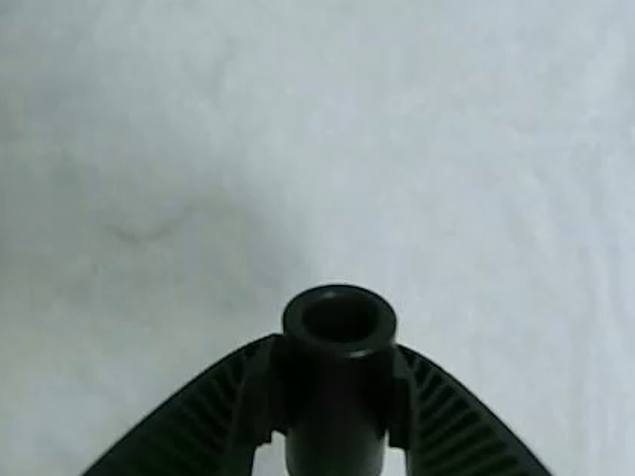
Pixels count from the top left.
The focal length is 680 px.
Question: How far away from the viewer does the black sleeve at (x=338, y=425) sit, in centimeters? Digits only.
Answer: 11.9

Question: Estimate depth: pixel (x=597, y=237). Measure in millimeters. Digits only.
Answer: 155

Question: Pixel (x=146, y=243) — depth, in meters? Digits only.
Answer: 0.161

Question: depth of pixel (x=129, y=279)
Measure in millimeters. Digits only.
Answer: 162

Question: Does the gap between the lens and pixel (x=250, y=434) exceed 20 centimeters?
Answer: no

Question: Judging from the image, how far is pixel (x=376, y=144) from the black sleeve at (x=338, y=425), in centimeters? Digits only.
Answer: 6.7

